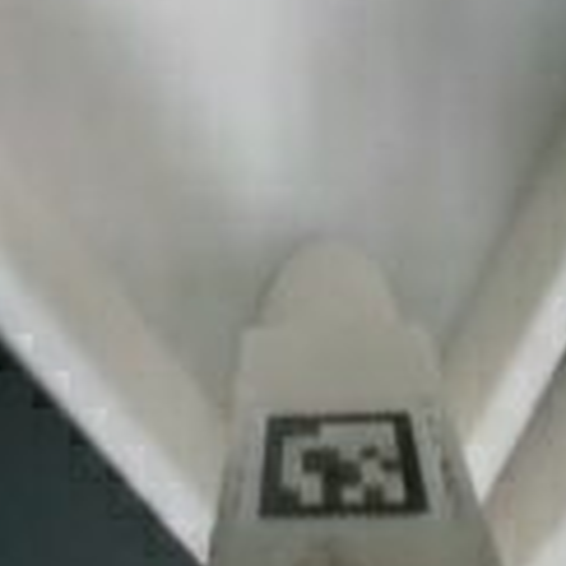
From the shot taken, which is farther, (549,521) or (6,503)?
(6,503)

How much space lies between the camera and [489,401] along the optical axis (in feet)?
0.480

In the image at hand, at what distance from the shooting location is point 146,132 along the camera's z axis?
0.156 meters

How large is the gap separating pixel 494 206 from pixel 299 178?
0.137 ft

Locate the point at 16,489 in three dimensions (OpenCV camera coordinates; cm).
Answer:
(-6.2, 2.7, 17.0)

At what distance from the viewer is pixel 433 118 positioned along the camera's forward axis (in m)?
0.154

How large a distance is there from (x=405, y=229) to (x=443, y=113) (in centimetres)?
1.6

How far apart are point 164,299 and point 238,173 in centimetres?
2.3

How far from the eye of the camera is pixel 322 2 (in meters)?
0.151

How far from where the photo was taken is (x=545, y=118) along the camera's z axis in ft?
0.502

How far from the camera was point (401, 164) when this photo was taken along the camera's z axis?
0.156 meters

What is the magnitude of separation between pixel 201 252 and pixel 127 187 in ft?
0.057

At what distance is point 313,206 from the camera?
0.158 meters

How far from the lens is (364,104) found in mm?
154

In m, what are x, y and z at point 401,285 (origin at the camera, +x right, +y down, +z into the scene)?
(0.026, 0.000, 0.160)
